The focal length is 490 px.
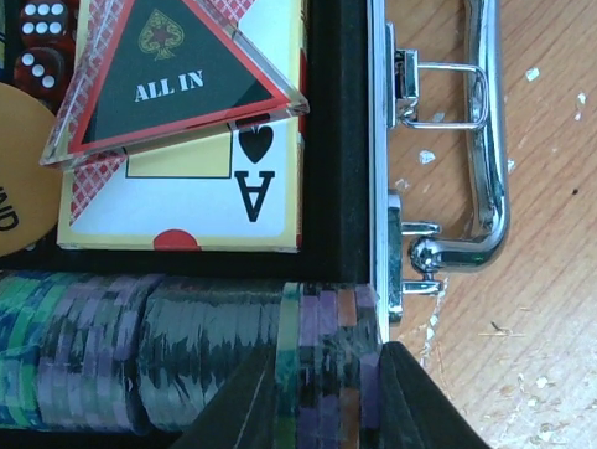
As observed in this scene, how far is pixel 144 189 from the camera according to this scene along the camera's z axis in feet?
0.428

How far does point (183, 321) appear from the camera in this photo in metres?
0.116

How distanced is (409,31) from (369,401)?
12.3 cm

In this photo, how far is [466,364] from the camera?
0.148 metres

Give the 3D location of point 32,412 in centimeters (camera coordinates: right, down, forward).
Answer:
(-6.2, 4.4, 11.8)

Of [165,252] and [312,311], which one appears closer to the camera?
[312,311]

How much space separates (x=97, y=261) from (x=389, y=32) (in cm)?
10.1

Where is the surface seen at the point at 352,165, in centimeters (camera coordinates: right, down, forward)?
(1.4, -1.5, 12.3)

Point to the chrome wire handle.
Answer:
(481, 111)

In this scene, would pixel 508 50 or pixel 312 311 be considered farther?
pixel 508 50

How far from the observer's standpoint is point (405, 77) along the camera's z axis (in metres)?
0.124

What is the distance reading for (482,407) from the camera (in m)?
0.147

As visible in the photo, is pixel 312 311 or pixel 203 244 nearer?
pixel 312 311

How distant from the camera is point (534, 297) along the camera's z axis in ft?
0.485

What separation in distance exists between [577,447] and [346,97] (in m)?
0.124

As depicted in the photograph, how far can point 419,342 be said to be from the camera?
0.150 metres

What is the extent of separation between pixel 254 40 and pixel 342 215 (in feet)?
0.177

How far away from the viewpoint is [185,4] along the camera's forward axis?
129 mm
